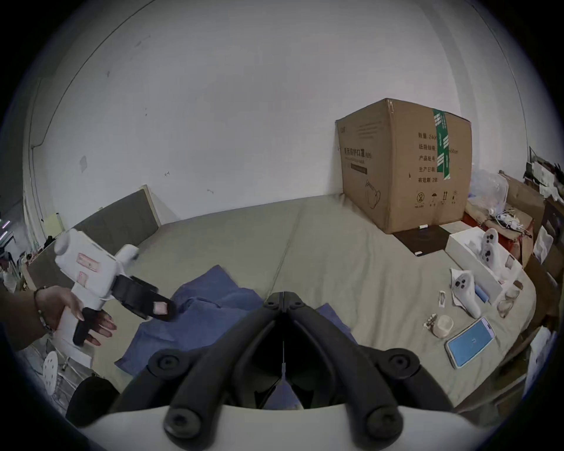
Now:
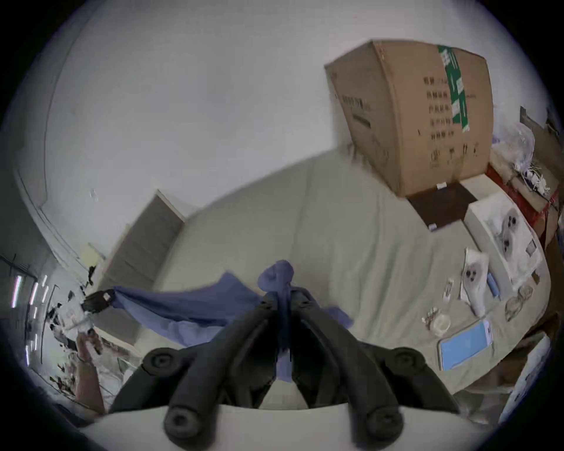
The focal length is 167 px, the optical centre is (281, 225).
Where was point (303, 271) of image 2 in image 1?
[294, 282]
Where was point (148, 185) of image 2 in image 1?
[138, 177]
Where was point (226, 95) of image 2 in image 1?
[247, 119]
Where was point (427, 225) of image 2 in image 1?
[413, 252]
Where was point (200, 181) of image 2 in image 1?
[191, 191]
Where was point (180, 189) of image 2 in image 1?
[168, 193]
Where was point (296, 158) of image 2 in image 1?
[289, 196]
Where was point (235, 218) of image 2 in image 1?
[218, 232]
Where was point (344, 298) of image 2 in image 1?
[341, 309]
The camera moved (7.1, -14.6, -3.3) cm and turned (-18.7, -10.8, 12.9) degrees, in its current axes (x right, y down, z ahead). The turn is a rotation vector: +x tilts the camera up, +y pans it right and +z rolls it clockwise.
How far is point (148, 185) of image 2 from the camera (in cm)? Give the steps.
Same point in image 1: (138, 177)
Lens distortion: too large to triangulate
Estimated depth ~ 114.9 cm
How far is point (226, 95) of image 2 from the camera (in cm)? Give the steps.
Same point in image 1: (247, 119)
Lens distortion: too large to triangulate
Estimated depth ~ 72.9 cm
